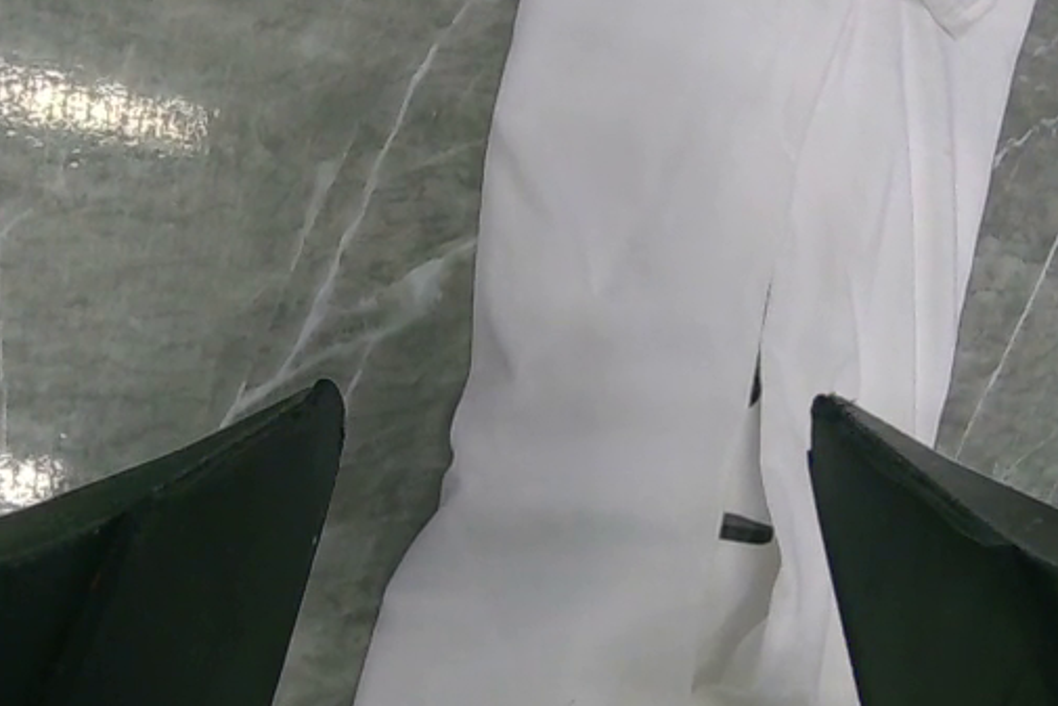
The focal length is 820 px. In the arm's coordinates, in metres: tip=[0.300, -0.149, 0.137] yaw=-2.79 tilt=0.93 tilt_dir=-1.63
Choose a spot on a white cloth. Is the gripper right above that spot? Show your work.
White cloth: pixel (744, 130)
Spot straight below the gripper: (401, 349)
Error right in the image ≈ 0.125 m
Error up in the image ≈ 0.078 m
Image right, in the arm's axes = (cos(yaw), sin(yaw)) = (cos(-2.79), sin(-2.79)) = (-0.939, -0.344)
Image up, in the arm's axes = (-sin(yaw), cos(yaw)) = (0.344, -0.939)
Move = error right · image right + error up · image up = 0.125 · (-0.939, -0.344) + 0.078 · (0.344, -0.939) = (-0.091, -0.116) m
Target = tip + move = (0.300, -0.149) + (-0.091, -0.116) = (0.209, -0.265) m
Distance to move = √((-0.091)² + (-0.116)²) = 0.147 m
Lined up (within 0.02 m)? 0.147 ≥ 0.02, so no
